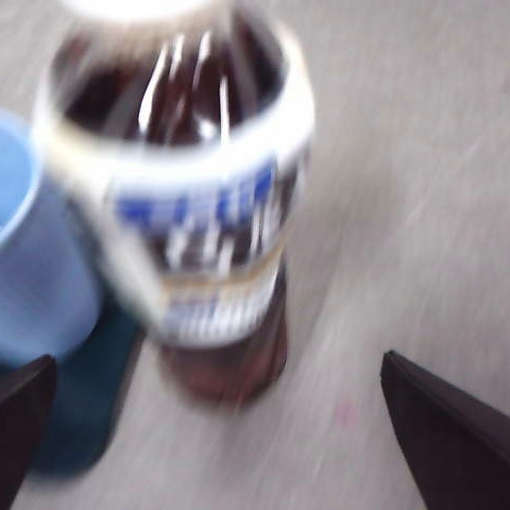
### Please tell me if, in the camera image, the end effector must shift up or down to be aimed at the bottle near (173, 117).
up

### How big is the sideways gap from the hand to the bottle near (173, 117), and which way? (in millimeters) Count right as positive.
-9

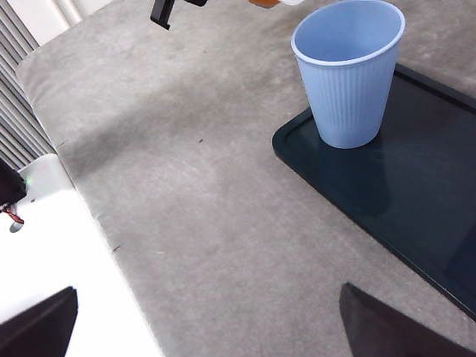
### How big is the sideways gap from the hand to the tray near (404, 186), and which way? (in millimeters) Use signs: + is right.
165

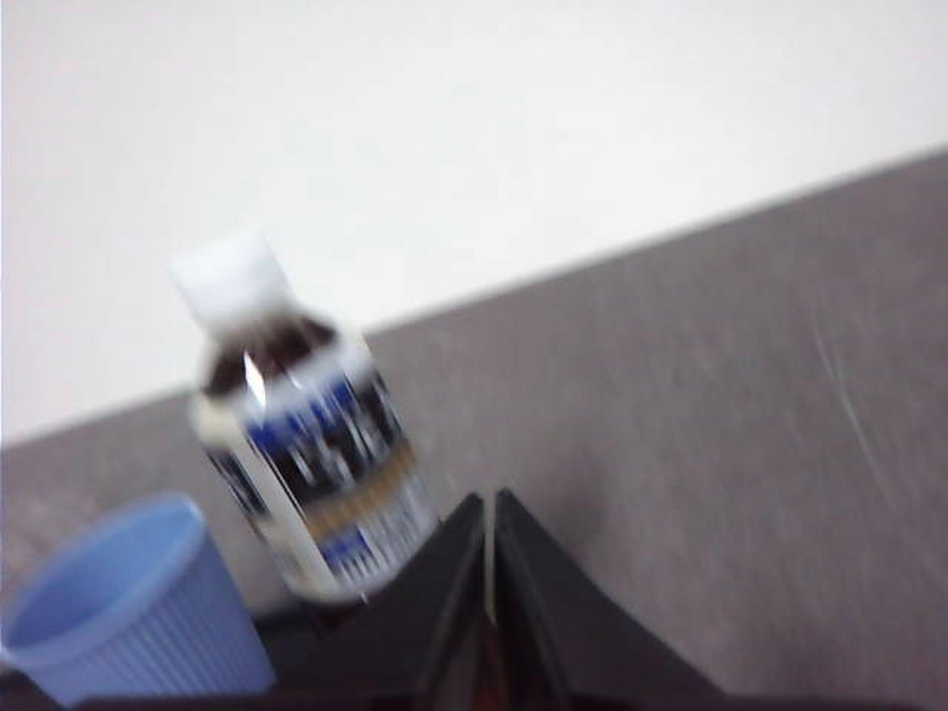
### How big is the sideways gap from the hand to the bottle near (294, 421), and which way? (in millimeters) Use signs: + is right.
-59

